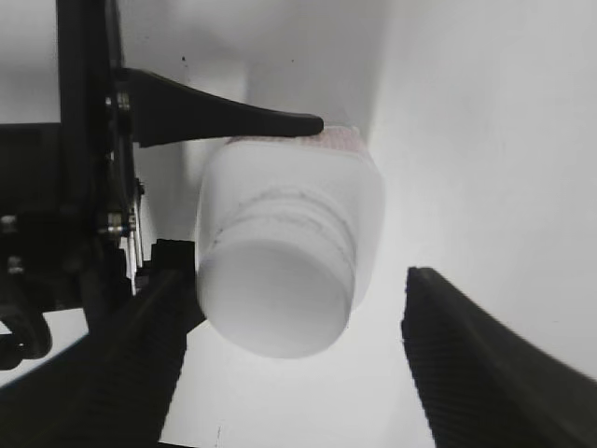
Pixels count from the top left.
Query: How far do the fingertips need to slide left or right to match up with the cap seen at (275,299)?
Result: 0.2 in left.
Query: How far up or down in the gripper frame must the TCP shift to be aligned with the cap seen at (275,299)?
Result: 0.2 in up.
